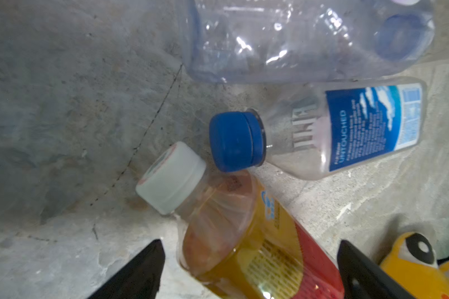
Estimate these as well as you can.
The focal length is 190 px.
(1) Am I, at my fingertips, closer than 7 inches to the blue label at (374,115)? Yes or no?
Solution: yes
(2) Which way is the blue-capped bottle at (331,125) from the hand, and how far along each of the hand's axes? [inches]
Solution: 1.7 inches to the right, 2.0 inches up, 1.1 inches forward
